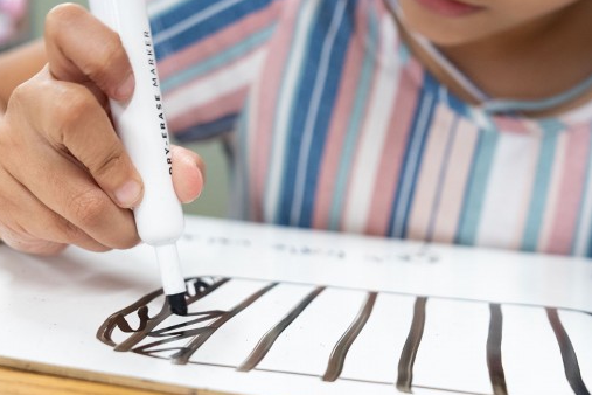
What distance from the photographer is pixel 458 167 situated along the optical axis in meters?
0.48

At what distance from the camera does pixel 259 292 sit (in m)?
0.30

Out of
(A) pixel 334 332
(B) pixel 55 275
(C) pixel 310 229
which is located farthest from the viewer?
(C) pixel 310 229

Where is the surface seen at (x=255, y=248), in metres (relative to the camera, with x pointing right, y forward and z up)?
(-0.02, 0.38, -0.03)

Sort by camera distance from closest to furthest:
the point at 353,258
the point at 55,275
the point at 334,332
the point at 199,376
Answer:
the point at 199,376
the point at 334,332
the point at 55,275
the point at 353,258

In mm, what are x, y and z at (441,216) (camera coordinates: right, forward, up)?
(105, 483, -14)

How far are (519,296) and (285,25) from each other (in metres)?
0.28

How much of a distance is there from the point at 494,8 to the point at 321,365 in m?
0.25

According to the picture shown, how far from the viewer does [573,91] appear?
491 millimetres

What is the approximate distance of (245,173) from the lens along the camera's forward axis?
54 centimetres

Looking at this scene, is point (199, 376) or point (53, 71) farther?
point (53, 71)

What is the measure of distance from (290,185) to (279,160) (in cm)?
2

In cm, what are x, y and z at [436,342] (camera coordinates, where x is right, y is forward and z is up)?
(5, 25, -6)

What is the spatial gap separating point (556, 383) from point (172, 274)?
146 millimetres

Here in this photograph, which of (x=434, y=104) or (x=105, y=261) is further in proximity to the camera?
(x=434, y=104)

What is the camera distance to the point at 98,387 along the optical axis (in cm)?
22

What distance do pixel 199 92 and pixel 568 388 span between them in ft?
1.19

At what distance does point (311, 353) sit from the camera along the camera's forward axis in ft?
0.78

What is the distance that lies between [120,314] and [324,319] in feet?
0.26

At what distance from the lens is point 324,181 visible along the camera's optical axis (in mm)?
498

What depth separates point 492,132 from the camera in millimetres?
482

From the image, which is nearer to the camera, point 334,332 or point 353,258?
point 334,332

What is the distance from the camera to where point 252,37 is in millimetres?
513
